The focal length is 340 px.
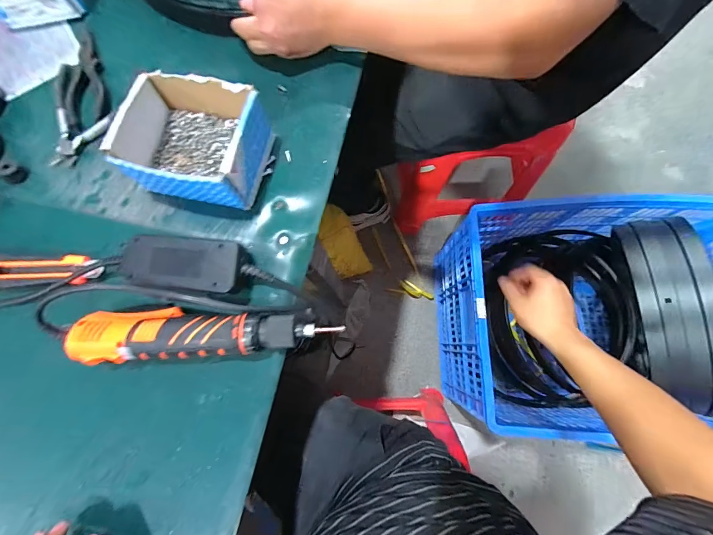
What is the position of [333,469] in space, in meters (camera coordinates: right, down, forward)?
(-0.030, 0.266, 0.444)

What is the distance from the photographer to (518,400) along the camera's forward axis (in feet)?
3.012

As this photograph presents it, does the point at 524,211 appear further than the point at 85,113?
Yes

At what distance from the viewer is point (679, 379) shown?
632mm

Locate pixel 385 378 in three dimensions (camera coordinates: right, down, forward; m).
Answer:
(0.090, 0.346, 1.050)

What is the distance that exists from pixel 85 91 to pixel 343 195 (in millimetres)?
597

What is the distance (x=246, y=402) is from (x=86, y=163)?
1.113 feet

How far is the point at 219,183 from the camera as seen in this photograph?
32.2 cm

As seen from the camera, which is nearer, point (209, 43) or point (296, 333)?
point (296, 333)

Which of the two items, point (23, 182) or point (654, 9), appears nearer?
point (654, 9)

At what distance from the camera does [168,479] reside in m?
0.333

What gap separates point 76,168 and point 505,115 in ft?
1.973

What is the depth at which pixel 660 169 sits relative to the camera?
1.206 m

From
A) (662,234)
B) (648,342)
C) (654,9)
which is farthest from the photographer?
(662,234)

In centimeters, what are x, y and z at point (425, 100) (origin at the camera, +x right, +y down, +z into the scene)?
(11.6, -28.2, 56.7)

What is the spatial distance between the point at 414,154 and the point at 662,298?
21.30 inches

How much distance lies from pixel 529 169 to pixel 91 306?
840 mm

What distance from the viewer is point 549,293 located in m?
0.488

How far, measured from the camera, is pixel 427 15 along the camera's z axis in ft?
1.112

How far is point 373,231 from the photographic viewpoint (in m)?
1.103

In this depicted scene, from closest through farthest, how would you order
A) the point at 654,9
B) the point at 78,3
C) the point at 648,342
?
the point at 654,9
the point at 78,3
the point at 648,342

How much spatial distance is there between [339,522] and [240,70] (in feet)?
1.795

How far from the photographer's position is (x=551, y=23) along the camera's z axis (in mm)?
299
